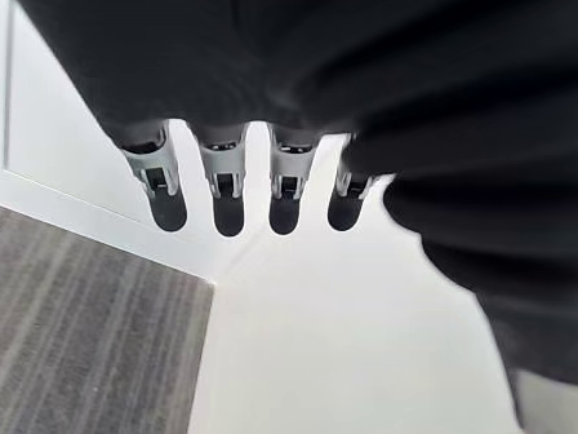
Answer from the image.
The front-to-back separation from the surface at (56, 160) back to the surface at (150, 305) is 5.4 inches.
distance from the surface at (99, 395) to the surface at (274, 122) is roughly 24.0 inches
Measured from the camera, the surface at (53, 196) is 23.6 inches away.
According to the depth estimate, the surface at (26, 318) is 22.1 inches from the camera.
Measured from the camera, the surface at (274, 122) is 3.6 inches away.
